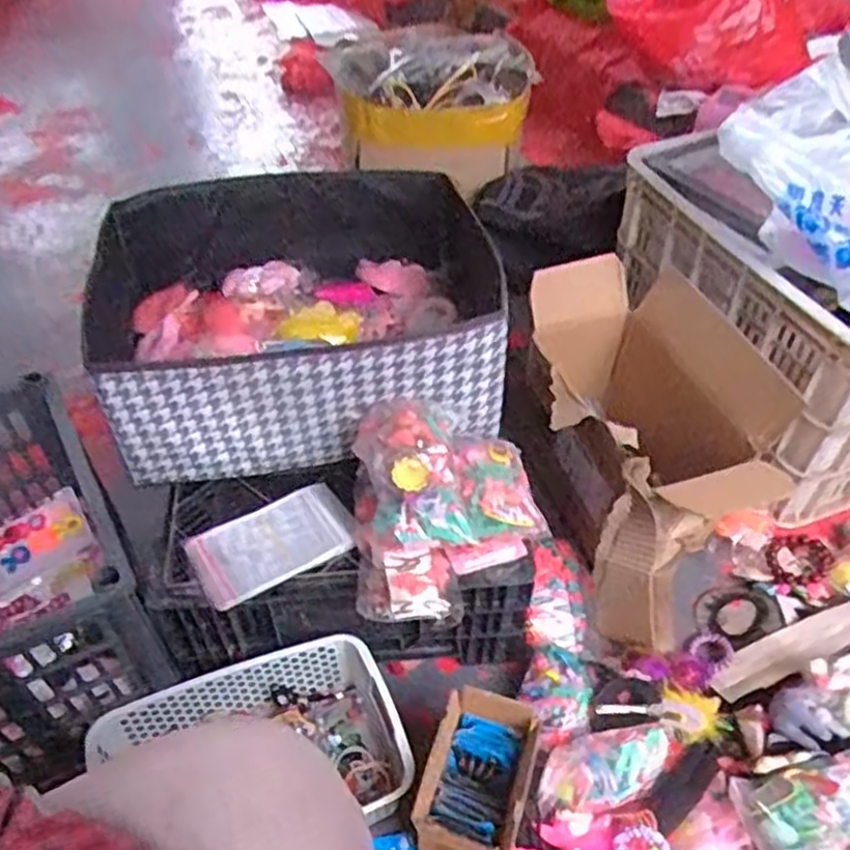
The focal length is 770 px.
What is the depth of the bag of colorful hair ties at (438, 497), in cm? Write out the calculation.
Edge pixels: (435, 404), (435, 622)
True size ~ 21.4 cm
Size in pixels = 622 - 404 = 218 px
Depth = focal length * true size / size in pixels = 770 * 21.4 / 218 = 75.6 cm
